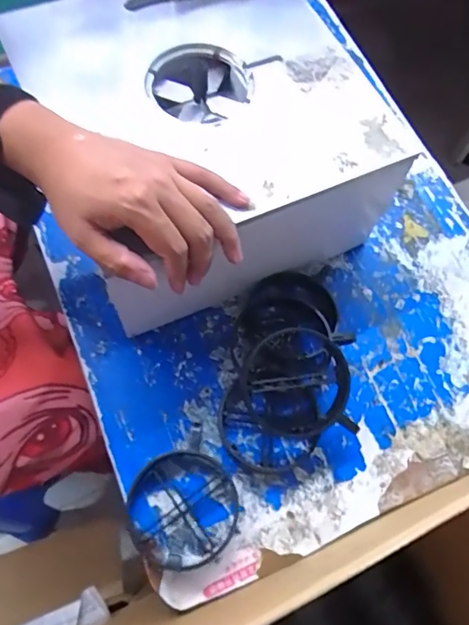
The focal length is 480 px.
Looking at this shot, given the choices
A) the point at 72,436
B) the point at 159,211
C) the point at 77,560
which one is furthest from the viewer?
the point at 77,560

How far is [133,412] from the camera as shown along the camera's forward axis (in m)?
0.48

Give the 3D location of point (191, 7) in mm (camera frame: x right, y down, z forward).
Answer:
(-44, -315, 492)

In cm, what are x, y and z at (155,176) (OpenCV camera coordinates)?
(-5.8, -10.0, 35.0)

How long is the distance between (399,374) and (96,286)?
0.35 meters

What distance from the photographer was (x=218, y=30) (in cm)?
48.6

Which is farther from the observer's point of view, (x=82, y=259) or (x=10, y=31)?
(x=82, y=259)

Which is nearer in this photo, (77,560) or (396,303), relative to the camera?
(396,303)

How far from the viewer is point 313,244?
0.51m

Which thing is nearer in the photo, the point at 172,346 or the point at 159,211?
the point at 159,211

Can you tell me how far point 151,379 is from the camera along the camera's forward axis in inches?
19.46

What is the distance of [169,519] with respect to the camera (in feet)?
1.45

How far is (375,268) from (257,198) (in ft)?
0.75

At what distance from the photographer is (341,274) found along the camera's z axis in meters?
0.56

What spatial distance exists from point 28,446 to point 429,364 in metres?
0.44

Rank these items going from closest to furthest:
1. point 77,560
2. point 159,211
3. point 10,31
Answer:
1. point 159,211
2. point 10,31
3. point 77,560

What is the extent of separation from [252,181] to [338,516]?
1.060ft

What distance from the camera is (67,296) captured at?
0.52 m

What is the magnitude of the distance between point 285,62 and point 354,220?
0.555 ft

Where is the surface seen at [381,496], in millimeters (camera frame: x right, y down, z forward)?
(144, 181, 468)

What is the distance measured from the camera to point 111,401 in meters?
0.48

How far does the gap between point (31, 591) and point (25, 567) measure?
0.143ft

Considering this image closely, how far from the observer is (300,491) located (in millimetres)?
463
